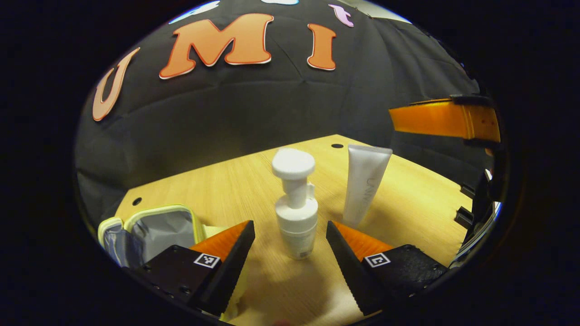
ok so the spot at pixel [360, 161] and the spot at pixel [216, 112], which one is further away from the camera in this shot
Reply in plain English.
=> I'd go with the spot at pixel [216, 112].
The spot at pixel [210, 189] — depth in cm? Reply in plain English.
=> It's 33.7 cm away.
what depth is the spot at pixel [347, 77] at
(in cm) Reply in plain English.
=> It's roughly 57.0 cm from the lens.
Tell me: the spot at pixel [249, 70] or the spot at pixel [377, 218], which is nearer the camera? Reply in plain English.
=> That would be the spot at pixel [377, 218].
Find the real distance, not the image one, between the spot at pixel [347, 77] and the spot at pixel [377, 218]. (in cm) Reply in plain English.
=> I get 73.3 cm.
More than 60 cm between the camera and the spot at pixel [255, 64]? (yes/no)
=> No
